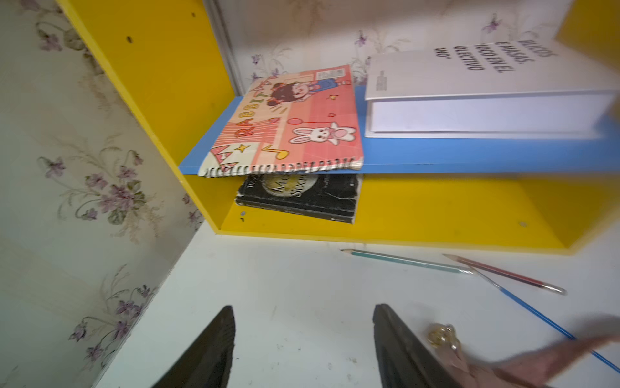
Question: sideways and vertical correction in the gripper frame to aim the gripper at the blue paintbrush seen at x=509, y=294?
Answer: Right 24 cm, then down 13 cm.

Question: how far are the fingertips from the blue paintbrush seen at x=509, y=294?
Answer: Approximately 29 cm.

